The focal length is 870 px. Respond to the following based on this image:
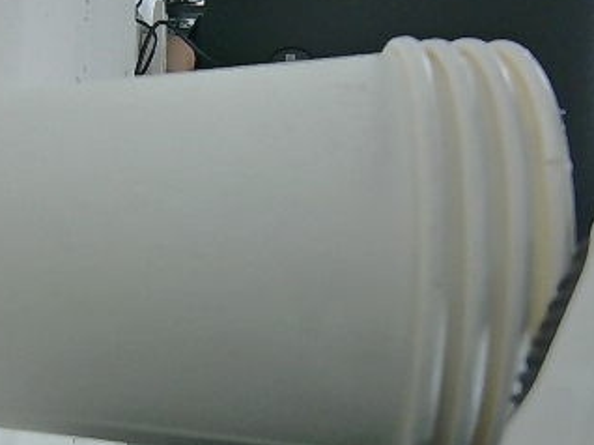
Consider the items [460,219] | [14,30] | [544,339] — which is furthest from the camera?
[14,30]

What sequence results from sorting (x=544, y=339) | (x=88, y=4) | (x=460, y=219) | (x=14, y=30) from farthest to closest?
(x=88, y=4) > (x=14, y=30) > (x=460, y=219) > (x=544, y=339)

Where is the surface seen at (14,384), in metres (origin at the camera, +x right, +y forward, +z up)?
(-0.042, 0.126, -0.024)

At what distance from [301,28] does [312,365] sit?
1.936ft

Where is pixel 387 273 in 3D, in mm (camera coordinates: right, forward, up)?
(12, 114, -7)

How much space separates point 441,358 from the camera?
0.374 feet

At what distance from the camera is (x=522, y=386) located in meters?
0.104

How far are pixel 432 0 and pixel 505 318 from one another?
593mm

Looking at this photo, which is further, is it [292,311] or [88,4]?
[88,4]

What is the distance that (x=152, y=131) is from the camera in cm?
12.5

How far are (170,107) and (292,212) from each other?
0.086 feet

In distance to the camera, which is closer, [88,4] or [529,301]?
[529,301]

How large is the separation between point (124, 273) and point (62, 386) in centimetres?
2.1

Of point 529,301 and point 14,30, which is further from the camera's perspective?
point 14,30

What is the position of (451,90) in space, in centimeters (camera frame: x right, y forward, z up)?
(2.1, 11.9, 1.8)

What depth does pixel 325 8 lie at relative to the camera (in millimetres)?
681

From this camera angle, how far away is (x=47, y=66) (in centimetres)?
31.4

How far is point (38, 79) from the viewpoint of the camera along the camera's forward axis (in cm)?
30.1

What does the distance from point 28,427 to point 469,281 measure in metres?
0.072

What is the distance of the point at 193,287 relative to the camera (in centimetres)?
11.6

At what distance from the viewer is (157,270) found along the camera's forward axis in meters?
0.117

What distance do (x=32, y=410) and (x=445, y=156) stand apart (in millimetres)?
71

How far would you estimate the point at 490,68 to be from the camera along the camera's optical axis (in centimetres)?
12.2
